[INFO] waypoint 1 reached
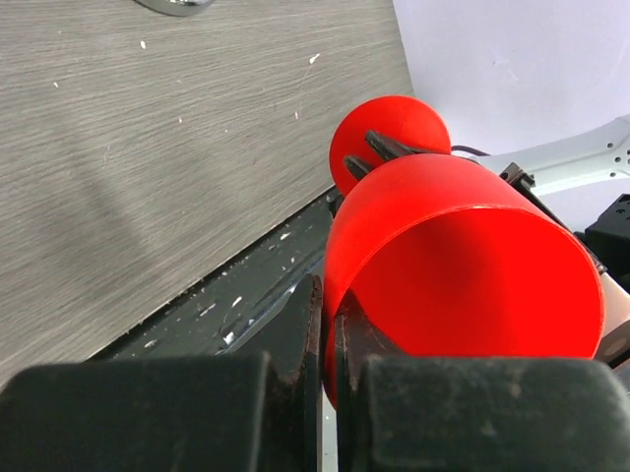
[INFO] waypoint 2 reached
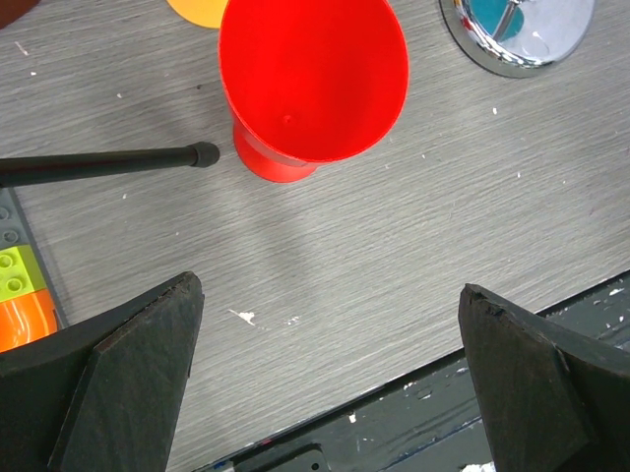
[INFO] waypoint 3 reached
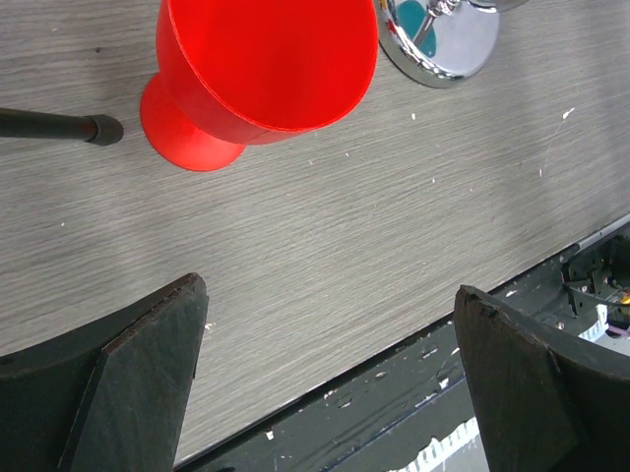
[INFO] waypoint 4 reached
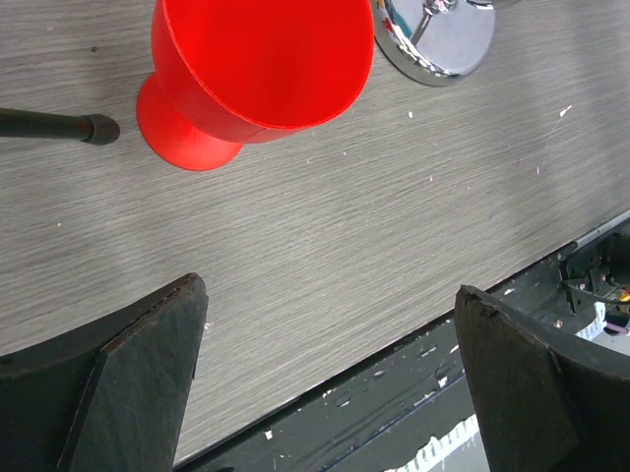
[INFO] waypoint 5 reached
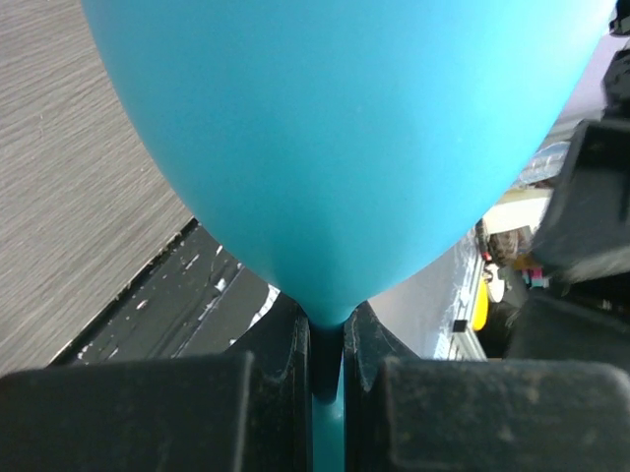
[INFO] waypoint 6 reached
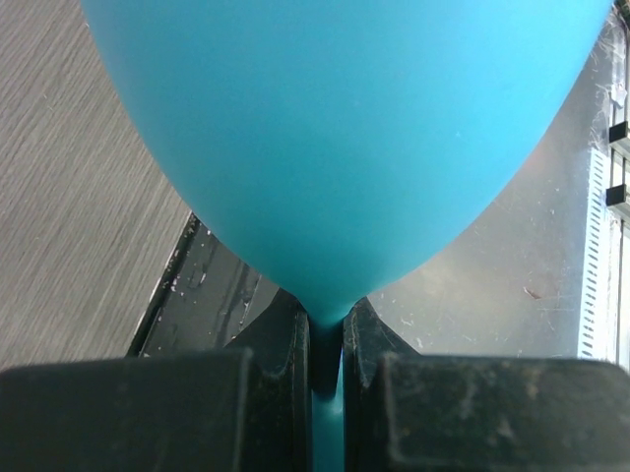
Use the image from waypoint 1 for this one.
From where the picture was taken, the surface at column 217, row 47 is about 40.2 centimeters away.
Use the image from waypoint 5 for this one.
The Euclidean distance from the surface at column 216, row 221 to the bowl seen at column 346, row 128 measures 3.5 centimeters.
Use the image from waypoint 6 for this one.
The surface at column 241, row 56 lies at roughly 6.1 centimeters from the camera.
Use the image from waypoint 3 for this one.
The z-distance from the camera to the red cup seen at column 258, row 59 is 22.4 centimeters.
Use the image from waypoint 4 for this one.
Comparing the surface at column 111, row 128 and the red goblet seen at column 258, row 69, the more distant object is the surface at column 111, row 128.
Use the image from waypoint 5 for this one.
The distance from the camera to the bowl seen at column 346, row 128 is 6.6 centimeters.
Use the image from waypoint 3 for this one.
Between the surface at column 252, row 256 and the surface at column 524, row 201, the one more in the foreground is the surface at column 252, row 256.
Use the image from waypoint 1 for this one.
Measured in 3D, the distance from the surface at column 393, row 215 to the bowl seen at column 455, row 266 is 6.9 centimeters.
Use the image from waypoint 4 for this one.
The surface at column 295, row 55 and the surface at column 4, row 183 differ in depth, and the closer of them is the surface at column 295, row 55.
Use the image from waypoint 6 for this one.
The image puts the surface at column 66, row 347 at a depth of 29.0 centimeters.
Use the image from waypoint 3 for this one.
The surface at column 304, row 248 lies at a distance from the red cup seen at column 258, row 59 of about 15.6 centimeters.
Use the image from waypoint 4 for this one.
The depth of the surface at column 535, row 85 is 46.0 centimeters.
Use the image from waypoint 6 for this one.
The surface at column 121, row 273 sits 31.3 centimeters from the camera.
